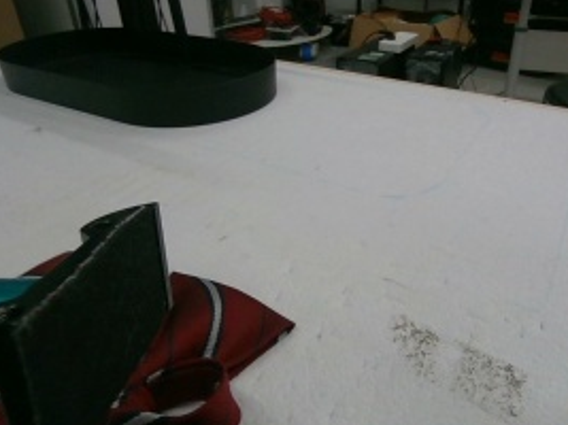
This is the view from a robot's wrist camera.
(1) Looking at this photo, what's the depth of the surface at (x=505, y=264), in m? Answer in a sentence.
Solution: In camera coordinates, the surface at (x=505, y=264) has a depth of 0.202 m.
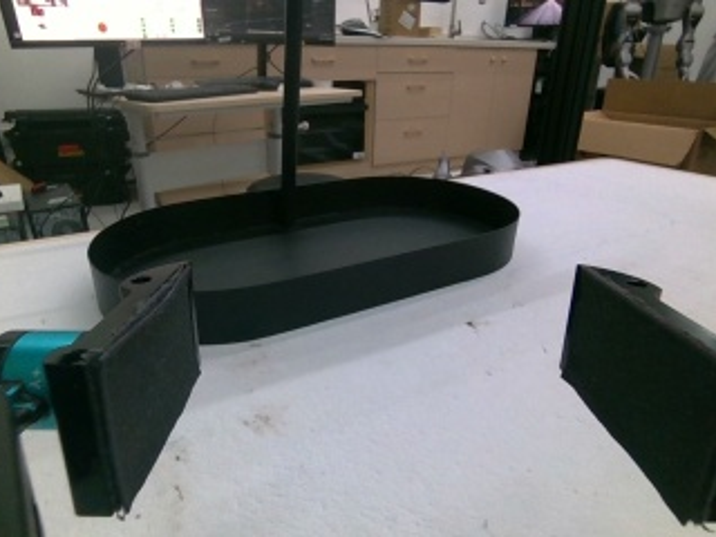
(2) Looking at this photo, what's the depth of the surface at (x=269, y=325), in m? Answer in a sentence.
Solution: In camera coordinates, the surface at (x=269, y=325) has a depth of 0.251 m.
